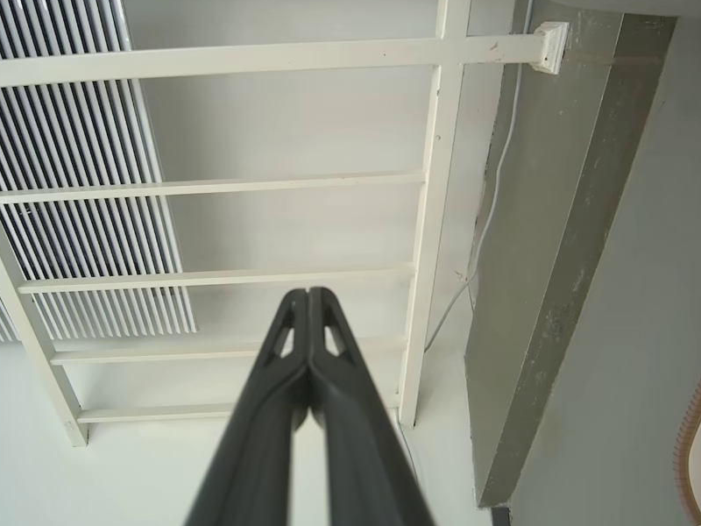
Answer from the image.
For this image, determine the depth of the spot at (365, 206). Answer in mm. 1057 mm
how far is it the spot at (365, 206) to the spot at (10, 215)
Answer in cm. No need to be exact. 78 cm
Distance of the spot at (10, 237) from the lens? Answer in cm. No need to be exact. 82 cm
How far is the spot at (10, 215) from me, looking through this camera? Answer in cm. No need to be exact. 79 cm
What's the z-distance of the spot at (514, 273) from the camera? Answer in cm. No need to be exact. 87 cm
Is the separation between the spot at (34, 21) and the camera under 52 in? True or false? true
